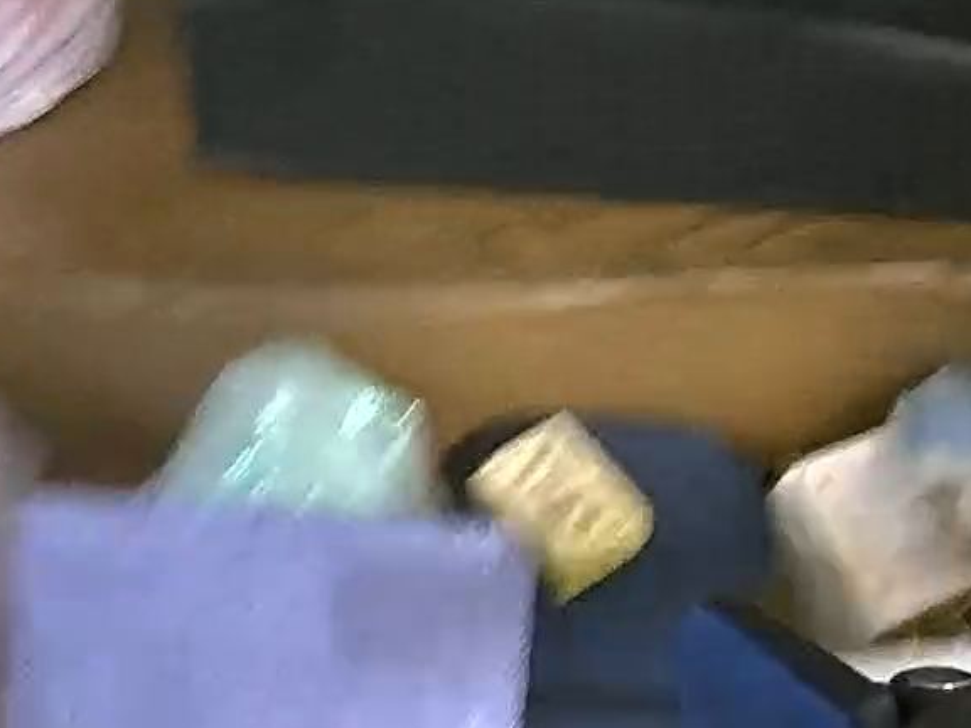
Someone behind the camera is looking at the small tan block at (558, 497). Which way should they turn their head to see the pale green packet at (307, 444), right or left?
Left
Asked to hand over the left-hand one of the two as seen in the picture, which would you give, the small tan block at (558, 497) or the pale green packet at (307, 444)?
The pale green packet
